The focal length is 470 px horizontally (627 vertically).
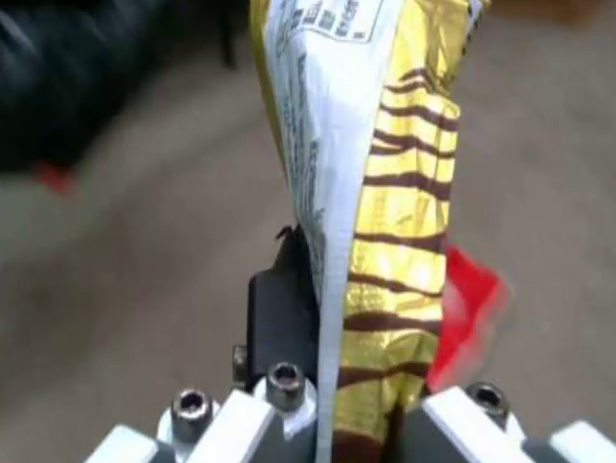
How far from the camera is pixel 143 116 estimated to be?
0.888 m

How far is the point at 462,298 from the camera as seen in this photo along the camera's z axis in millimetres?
485

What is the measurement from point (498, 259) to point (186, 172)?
462mm

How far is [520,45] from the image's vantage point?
3.649 feet

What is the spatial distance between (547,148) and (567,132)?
68 millimetres

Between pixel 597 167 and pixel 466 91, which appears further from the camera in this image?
pixel 466 91

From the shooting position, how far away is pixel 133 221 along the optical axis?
642 mm

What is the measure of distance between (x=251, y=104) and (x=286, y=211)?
31.6 centimetres

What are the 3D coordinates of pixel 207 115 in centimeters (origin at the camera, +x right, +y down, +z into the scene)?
(-19.5, -16.8, 88.8)

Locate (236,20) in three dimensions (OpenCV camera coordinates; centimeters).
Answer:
(-15.3, -33.3, 98.7)

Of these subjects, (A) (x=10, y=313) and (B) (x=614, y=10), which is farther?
(B) (x=614, y=10)

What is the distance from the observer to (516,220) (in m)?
0.638

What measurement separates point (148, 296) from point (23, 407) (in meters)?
0.160

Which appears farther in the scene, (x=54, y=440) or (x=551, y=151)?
(x=551, y=151)

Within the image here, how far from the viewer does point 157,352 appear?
477mm

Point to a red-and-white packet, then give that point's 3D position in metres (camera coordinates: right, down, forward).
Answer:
(471, 294), at (0.166, 0.049, 0.493)

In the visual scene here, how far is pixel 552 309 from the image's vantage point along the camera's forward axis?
52.3 centimetres

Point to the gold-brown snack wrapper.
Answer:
[372,160]

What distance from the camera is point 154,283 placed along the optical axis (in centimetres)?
55.3
